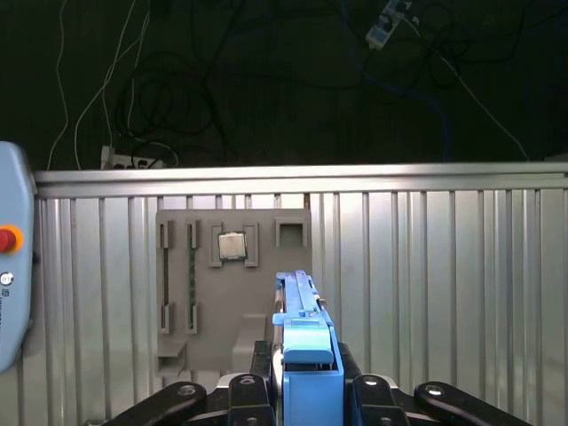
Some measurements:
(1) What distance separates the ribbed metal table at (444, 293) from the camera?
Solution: 0.478 metres
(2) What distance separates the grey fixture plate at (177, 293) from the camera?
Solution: 0.464 metres
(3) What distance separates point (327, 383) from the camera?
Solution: 0.121 metres
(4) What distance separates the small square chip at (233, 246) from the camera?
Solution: 0.455 metres
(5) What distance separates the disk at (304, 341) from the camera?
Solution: 0.128 metres
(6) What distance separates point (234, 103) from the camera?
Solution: 1.303 metres
